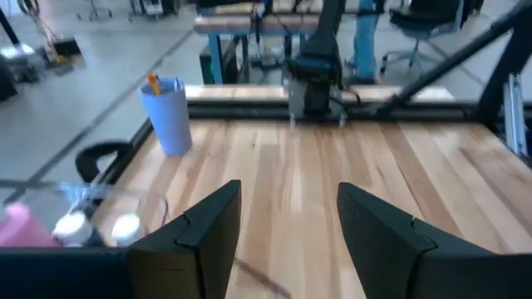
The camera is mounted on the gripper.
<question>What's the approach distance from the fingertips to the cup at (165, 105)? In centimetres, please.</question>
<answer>36.3 cm.</answer>
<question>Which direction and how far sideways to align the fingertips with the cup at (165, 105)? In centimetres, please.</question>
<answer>18.8 cm to the left.</answer>
